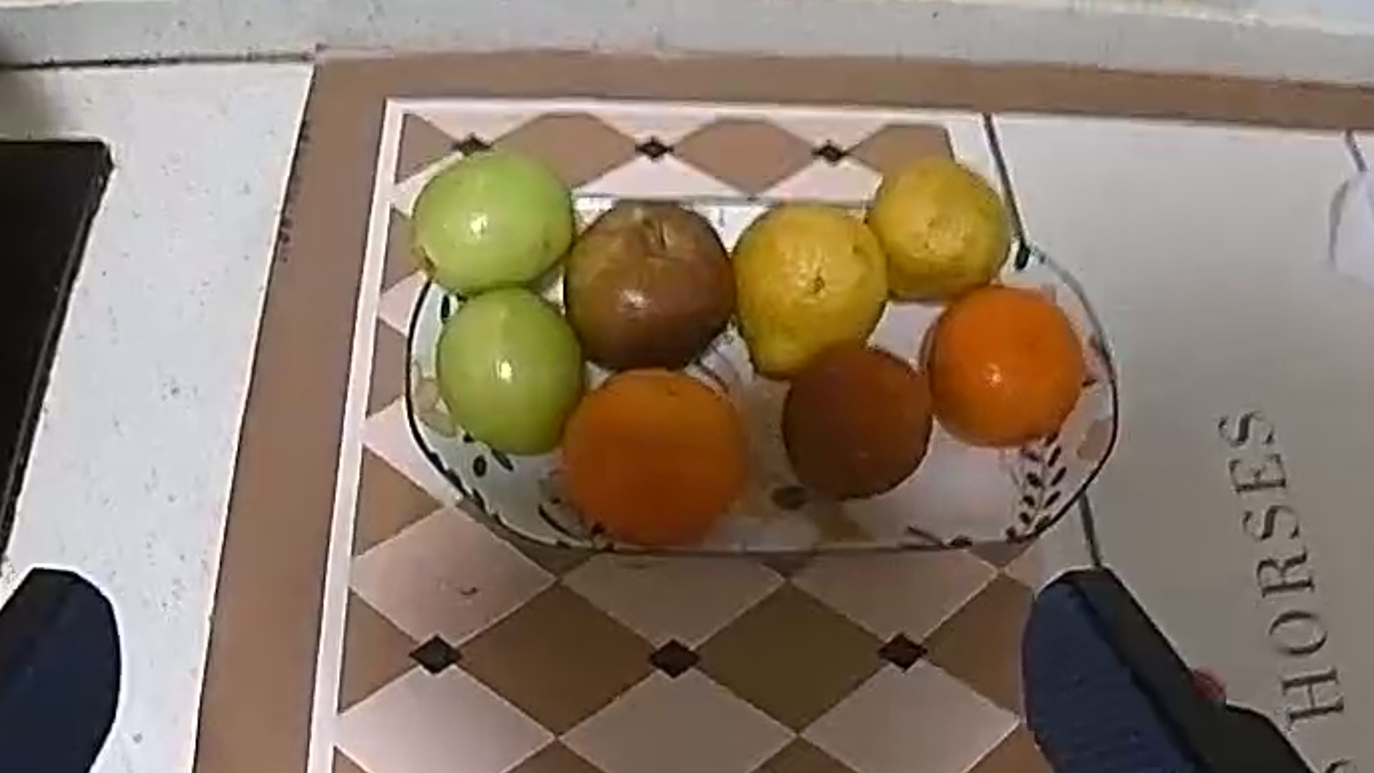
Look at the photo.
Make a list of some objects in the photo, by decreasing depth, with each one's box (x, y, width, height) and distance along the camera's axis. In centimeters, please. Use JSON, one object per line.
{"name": "yellow lemon", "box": [867, 158, 146, 146], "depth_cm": 45.1}
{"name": "green apple", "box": [411, 150, 164, 146], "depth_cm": 44.5}
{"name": "oval fruit plate", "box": [407, 198, 711, 355], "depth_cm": 44.3}
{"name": "yellow lemon", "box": [733, 204, 154, 176], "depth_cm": 44.3}
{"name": "brown round fruit", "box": [563, 202, 172, 168], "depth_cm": 44.0}
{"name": "orange fruit", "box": [925, 284, 163, 163], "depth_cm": 43.1}
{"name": "green apple", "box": [435, 286, 150, 169], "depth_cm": 42.6}
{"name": "brown round fruit", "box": [781, 346, 152, 153], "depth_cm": 41.4}
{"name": "orange fruit", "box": [559, 370, 188, 177], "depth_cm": 40.1}

